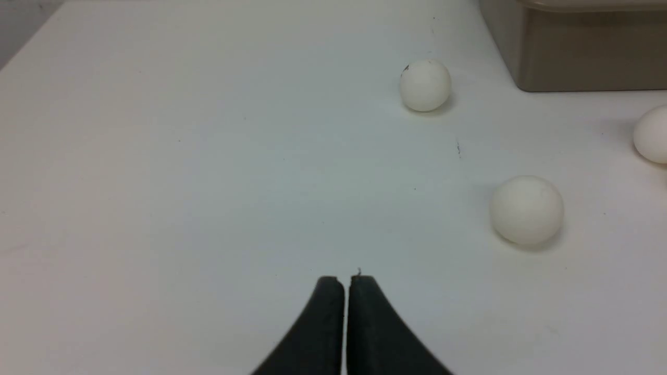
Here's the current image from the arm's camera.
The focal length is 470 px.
Input: camera to the spot at pixel (519, 216) longer than camera to the spot at pixel (486, 129)? (yes/no)
Output: No
Input: Check whether the distance from the camera to the spot at pixel (471, 172) exceeds 8 inches. (yes/no)
Output: Yes
Input: How much distance separates the camera from the spot at pixel (471, 158) in inches? Just the number.
Output: 13.4
Input: Next, the distance between the spot at pixel (519, 216) and the spot at pixel (471, 158). In inches, please. Just the number.
Output: 3.0
